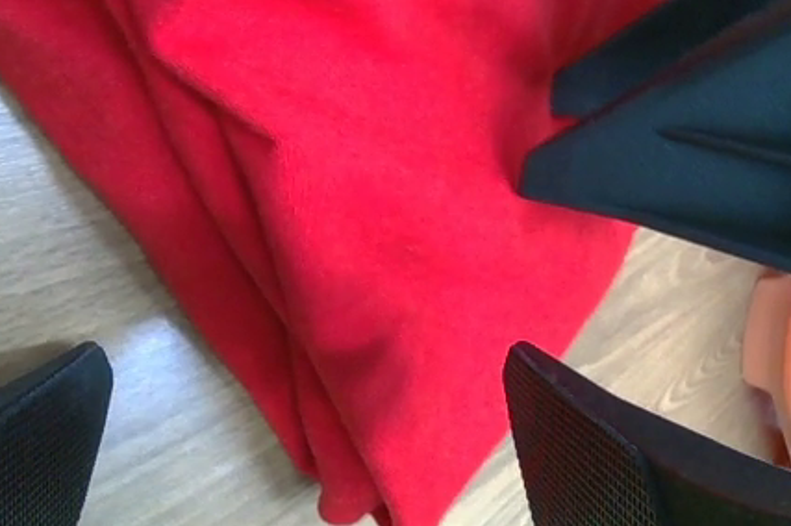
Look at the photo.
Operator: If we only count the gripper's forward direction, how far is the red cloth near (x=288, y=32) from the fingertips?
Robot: I'd say 4.8 cm.
